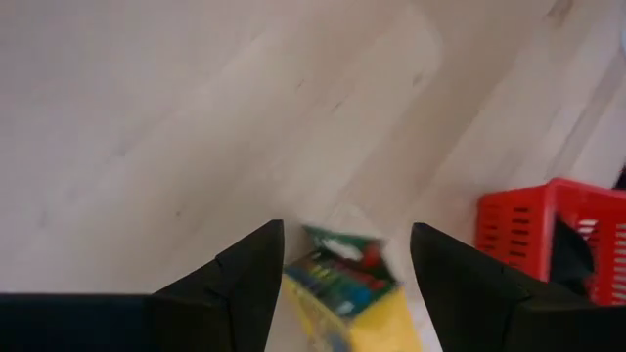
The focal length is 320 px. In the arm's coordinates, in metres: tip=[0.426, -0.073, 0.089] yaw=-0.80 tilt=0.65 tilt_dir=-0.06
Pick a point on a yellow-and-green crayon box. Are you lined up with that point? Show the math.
Yellow-and-green crayon box: pixel (334, 268)
Going straight down, the gripper lands at: (266, 223)
Gap right in the image ≈ 0.021 m
Gap up in the image ≈ -0.020 m
Image right, in the arm's axes = (cos(yaw), sin(yaw)) = (cos(-0.80), sin(-0.80)) = (0.697, -0.717)
Image up, in the arm's axes = (-sin(yaw), cos(yaw)) = (0.717, 0.697)
Move = gap right × image right + gap up × image up = 0.021 × (0.697, -0.717) + (-0.020) × (0.717, 0.697) = (0.000, -0.029) m
Goal = tip + move = (0.426, -0.073) + (0.000, -0.029) = (0.426, -0.102) m
Length of the move = √(0.000² + (-0.029)²) = 0.029 m
Lined up (within 0.02 m)? 0.029 ≥ 0.02, so no
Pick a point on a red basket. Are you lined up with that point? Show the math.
Red basket: pixel (515, 211)
Going straight down, the gripper lands at: (266, 223)
Gap right in the image ≈ 0.165 m
Gap up in the image ≈ 0.005 m
Image right, in the arm's axes = (cos(yaw), sin(yaw)) = (cos(-0.80), sin(-0.80)) = (0.697, -0.717)
Image up, in the arm's axes = (-sin(yaw), cos(yaw)) = (0.717, 0.697)
Move = gap right × image right + gap up × image up = 0.165 × (0.697, -0.717) + 0.005 × (0.717, 0.697) = (0.119, -0.115) m
Goal = tip + move = (0.426, -0.073) + (0.119, -0.115) = (0.545, -0.188) m
Length of the move = √(0.119² + (-0.115)²) = 0.165 m
Lined up (within 0.02 m)? 0.165 ≥ 0.02, so no
